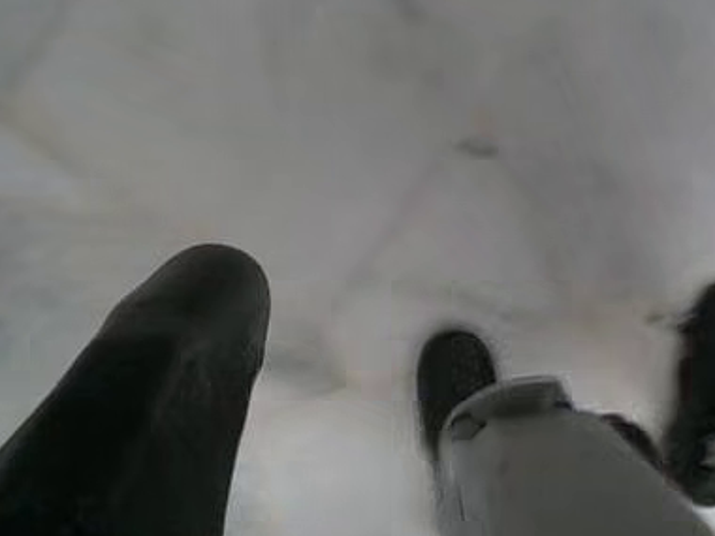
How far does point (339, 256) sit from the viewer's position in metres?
0.633

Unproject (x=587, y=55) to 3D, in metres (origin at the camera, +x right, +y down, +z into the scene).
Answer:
(0.187, -0.173, 0.593)

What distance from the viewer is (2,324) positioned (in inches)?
26.51

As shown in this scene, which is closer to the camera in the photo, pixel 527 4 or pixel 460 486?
pixel 460 486

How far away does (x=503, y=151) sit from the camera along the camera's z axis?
1.997 ft

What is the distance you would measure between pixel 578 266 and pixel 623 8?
214 millimetres

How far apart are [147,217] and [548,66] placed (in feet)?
1.156

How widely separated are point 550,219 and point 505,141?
7.4 centimetres

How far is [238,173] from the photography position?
0.635m

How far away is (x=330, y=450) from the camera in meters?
0.651

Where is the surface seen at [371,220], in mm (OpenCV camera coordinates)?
(12, -38, 627)

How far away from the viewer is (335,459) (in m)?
0.651

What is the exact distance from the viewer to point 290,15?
0.614 m

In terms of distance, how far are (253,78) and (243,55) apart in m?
0.019

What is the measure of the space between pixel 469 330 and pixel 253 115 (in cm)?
25.1

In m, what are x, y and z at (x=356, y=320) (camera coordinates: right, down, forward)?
(0.000, 0.044, 0.638)

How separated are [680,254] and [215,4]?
1.422 ft

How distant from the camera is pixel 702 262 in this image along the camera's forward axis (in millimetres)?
603

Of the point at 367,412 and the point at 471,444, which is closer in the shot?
the point at 471,444

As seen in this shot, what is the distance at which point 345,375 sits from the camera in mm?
644
